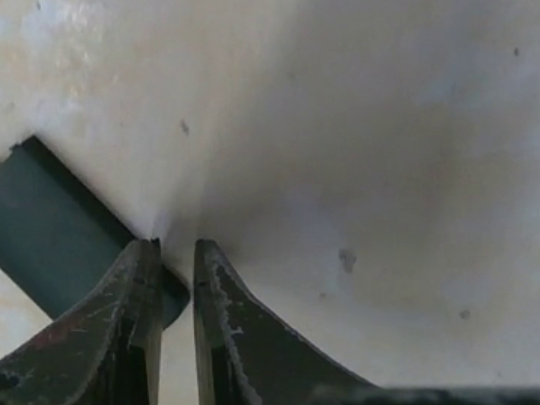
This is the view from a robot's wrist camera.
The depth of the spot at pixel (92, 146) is 15cm.
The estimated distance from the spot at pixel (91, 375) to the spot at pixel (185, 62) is 7cm.
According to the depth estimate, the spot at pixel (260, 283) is 15cm from the camera.
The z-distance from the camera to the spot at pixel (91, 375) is 7cm.
